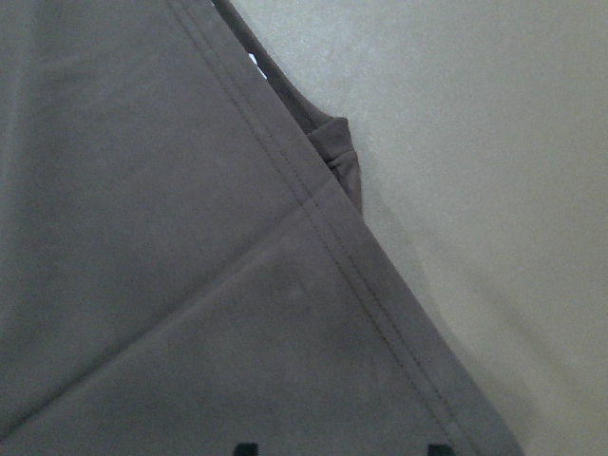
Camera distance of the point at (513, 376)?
181 mm

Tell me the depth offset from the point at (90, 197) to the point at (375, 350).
-41 mm

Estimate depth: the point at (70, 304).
219 mm

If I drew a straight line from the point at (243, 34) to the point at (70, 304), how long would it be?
168 mm

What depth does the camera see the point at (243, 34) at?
242 mm

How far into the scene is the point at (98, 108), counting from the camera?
245 mm

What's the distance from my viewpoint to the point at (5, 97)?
258 mm

